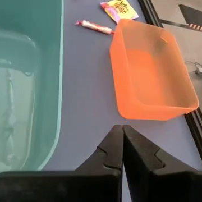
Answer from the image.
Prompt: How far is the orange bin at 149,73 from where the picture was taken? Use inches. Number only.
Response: 15

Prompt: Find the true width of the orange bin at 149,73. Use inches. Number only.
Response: 5

